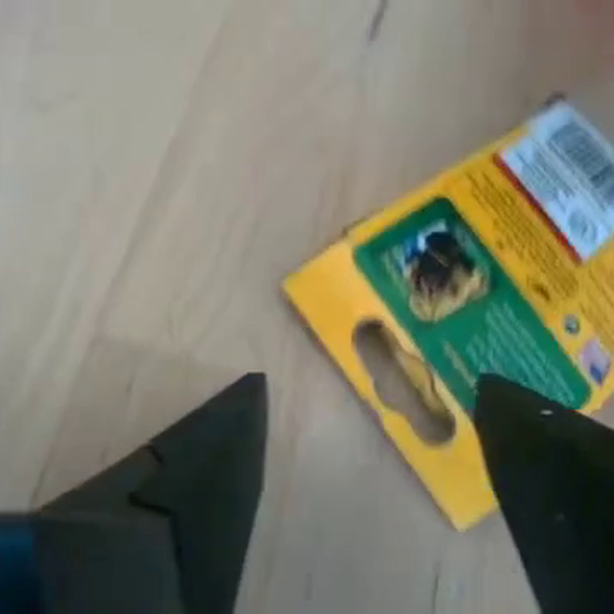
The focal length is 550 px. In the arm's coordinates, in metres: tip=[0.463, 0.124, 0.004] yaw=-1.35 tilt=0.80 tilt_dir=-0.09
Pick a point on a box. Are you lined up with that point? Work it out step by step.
Box: pixel (524, 273)
Going straight down, the gripper lands at: (351, 413)
Offset right in the image ≈ 0.043 m
Offset up in the image ≈ 0.035 m
Image right, in the arm's axes = (cos(yaw), sin(yaw)) = (cos(-1.35), sin(-1.35)) = (0.219, -0.976)
Image up, in the arm's axes = (-sin(yaw), cos(yaw)) = (0.976, 0.219)
Move = offset right × image right + offset up × image up = 0.043 × (0.219, -0.976) + 0.035 × (0.976, 0.219) = (0.044, -0.034) m
Goal = tip + move = (0.463, 0.124) + (0.044, -0.034) = (0.507, 0.090) m
Distance to move = √(0.044² + (-0.034)²) = 0.056 m
Lined up (within 0.02 m)? 0.056 ≥ 0.02, so no
